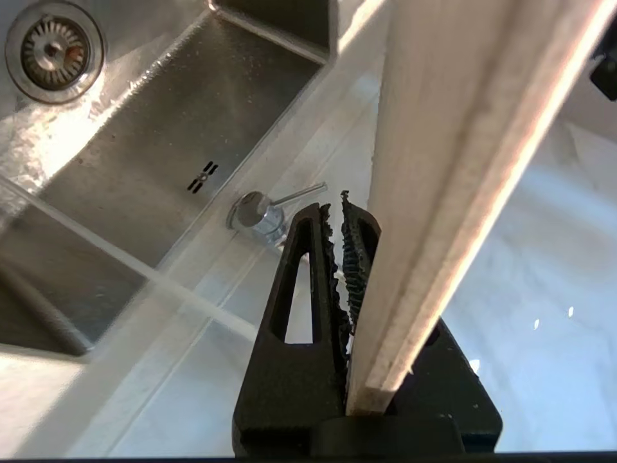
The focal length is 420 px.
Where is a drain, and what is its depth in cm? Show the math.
Position in the image: (54, 53)
Edges: (5, 52), (103, 52)
Apparent size = 103 − 5 = 98 px
Real size ≈ 10.8 cm
Distance from the camera = focal length × real size / apparent size = 420 × 10.8 / 98 = 46.3 cm
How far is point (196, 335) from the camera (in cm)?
56.1
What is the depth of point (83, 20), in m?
0.460
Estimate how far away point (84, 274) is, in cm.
49.0
